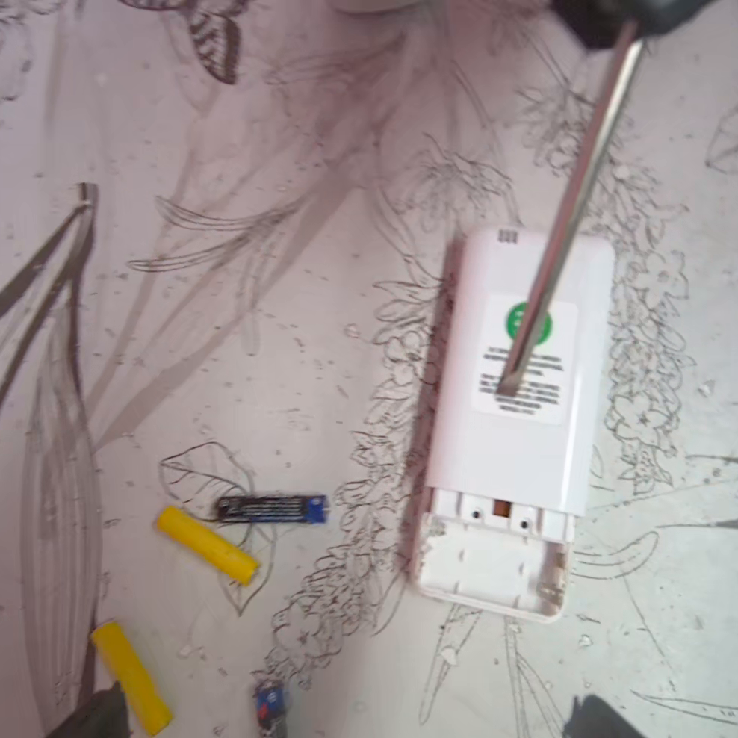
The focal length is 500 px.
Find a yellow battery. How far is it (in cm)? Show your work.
Position in the image: (185, 530)
Edge pixels: (161, 513), (253, 574)
Size in the image = √((253 − 161)² + (574 − 513)²) = 110 px
True size ≈ 4.3 cm
Distance from the camera = focal length × true size / size in the image = 500 × 4.3 / 110 = 19.5 cm
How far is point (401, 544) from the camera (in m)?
0.19
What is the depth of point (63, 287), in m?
0.23
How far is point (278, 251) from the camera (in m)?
0.21
